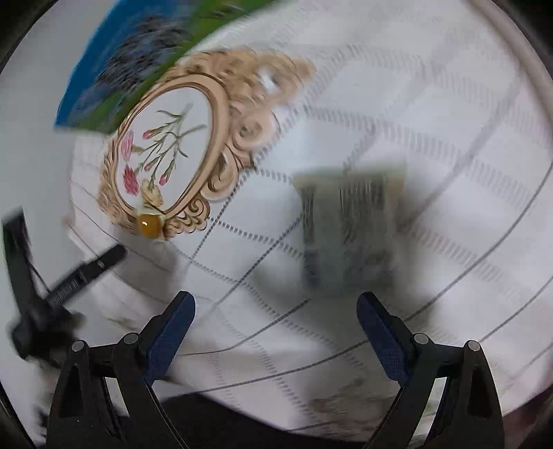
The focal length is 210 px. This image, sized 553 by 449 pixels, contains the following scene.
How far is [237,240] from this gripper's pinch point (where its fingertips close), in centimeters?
7.5

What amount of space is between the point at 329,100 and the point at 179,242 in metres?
0.21

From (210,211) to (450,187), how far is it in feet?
0.65

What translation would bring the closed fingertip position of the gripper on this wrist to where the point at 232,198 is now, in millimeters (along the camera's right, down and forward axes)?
(-39, -67, 54)

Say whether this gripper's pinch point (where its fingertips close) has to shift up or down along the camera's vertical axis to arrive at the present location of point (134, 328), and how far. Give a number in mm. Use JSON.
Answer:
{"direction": "down", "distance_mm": 141}

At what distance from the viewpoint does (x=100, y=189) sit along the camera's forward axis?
0.903 feet

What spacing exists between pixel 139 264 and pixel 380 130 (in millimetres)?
331

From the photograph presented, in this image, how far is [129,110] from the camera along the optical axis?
219mm

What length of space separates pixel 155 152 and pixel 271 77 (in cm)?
15.6

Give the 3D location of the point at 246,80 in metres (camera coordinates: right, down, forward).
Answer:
(-0.024, -0.127, 0.143)

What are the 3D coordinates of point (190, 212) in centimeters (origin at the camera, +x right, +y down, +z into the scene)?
(-8.7, -2.1, 20.9)

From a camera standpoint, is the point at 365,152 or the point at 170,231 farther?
the point at 170,231

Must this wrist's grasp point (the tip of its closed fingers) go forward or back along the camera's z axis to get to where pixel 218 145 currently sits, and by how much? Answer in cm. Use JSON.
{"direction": "forward", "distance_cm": 4.2}

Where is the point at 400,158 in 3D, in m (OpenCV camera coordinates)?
(0.079, -0.047, 0.111)

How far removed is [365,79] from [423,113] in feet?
0.15

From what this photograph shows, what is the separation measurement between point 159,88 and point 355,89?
221 mm

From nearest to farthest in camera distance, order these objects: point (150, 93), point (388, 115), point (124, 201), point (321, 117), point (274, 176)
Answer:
point (388, 115)
point (321, 117)
point (274, 176)
point (150, 93)
point (124, 201)

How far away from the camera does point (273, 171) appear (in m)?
0.16

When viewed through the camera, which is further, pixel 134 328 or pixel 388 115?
pixel 134 328

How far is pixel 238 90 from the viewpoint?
5.84 inches

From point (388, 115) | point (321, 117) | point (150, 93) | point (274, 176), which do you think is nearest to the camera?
point (388, 115)

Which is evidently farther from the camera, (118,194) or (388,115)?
(118,194)

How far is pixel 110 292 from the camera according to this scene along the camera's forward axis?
0.31 m

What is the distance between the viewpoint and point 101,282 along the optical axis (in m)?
0.32

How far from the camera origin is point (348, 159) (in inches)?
5.13

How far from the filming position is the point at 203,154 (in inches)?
7.07

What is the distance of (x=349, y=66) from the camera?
109 millimetres
